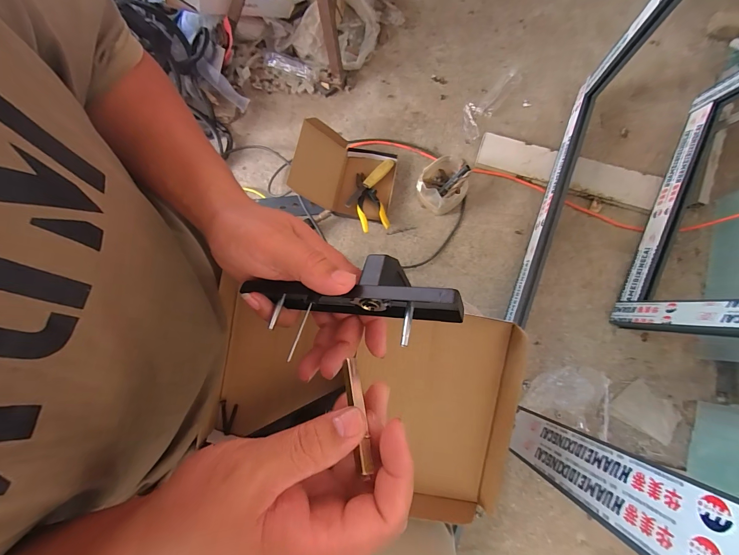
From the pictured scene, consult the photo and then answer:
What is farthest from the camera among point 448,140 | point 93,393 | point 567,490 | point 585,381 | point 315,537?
point 448,140

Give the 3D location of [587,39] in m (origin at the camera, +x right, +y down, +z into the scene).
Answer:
(0.692, -0.755, 1.054)

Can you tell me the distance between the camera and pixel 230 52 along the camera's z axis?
0.932 metres

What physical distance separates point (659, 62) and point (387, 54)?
822 millimetres

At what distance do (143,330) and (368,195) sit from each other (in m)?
0.723

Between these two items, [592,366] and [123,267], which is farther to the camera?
[592,366]

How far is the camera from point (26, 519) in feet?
0.673

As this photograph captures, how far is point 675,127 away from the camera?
956 millimetres

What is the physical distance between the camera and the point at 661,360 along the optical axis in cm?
82.5

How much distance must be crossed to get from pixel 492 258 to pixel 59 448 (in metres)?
0.875

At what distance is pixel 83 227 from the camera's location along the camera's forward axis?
212mm

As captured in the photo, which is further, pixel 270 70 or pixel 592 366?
pixel 270 70

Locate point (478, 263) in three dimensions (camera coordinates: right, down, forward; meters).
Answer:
(0.293, -0.038, 0.890)

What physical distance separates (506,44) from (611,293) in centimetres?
81.0

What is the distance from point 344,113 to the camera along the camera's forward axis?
987mm

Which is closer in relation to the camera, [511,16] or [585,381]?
[585,381]

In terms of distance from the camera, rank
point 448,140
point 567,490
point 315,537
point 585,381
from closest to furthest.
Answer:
point 315,537 → point 567,490 → point 585,381 → point 448,140

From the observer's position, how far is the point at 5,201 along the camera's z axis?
0.570ft

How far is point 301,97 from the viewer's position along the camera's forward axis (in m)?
1.021

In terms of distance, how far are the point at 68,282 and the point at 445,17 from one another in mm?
1263

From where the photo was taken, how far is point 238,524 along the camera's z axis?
160 mm

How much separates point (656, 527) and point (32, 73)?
551 millimetres

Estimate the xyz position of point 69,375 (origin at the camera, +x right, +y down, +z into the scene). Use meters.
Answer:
(-0.192, 0.062, 0.214)
